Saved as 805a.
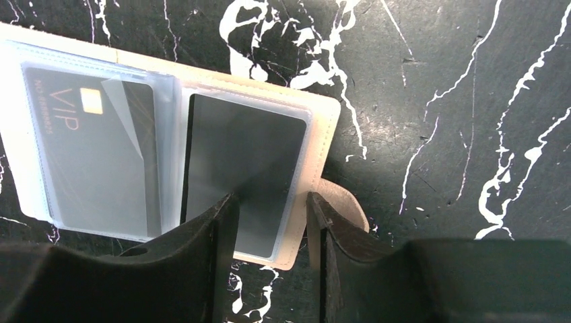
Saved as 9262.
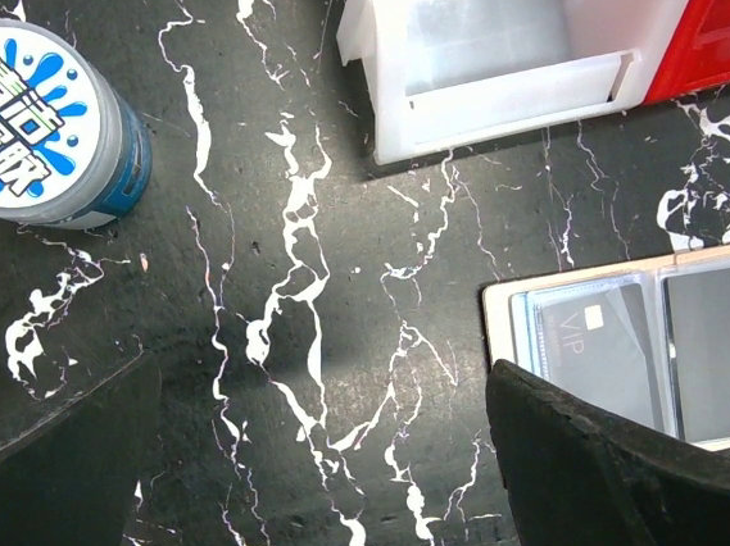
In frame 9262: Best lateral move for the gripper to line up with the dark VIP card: right.
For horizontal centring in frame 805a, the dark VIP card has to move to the right.
